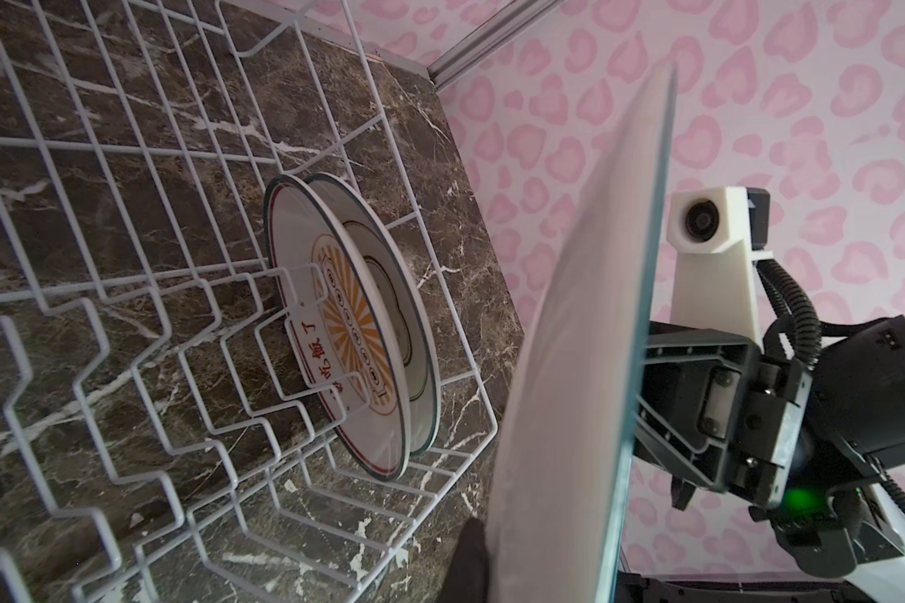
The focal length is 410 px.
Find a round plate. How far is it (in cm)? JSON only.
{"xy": [340, 338], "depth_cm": 31.9}
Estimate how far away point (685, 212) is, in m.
0.230
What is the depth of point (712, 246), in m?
0.216
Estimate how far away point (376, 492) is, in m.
0.391
